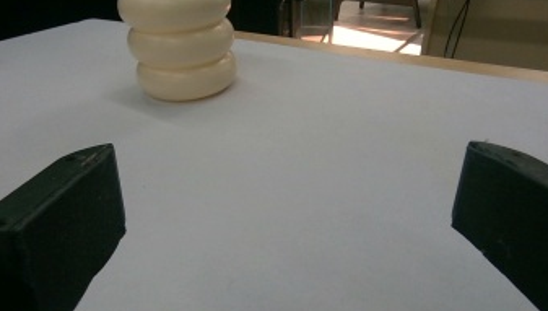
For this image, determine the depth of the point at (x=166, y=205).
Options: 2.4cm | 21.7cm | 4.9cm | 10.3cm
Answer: 21.7cm
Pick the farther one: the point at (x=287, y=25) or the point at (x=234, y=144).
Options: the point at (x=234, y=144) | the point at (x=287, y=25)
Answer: the point at (x=287, y=25)
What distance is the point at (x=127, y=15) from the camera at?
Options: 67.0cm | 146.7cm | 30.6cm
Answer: 30.6cm
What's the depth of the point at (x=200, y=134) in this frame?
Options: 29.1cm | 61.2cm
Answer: 29.1cm
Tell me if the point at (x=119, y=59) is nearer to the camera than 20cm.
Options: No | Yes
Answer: No
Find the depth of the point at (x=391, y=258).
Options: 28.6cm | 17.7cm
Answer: 17.7cm
